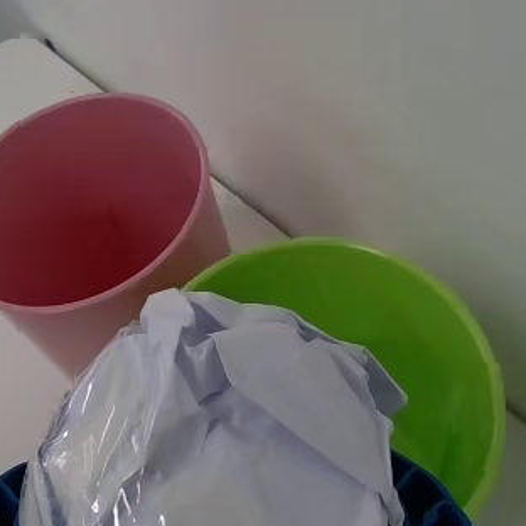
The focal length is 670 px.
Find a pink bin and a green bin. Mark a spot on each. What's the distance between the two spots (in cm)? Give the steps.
Pink bin: at (75, 211), depth ≈ 51.3 cm
Green bin: at (427, 346), depth ≈ 35.1 cm
Gap across the image ≈ 23.3 cm
Depth gap = 51.3 - 35.1 = 16.2 cm
Total distance = sqrt(gap across the image^2 + depth gap^2) = sqrt(23.3^2 + 16.2^2) = 28.4 cm
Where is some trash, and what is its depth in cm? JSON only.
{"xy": [226, 523], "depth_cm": 9.4}
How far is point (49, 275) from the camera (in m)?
0.511
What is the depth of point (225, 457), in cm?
9.9
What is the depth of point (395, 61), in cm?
35.8
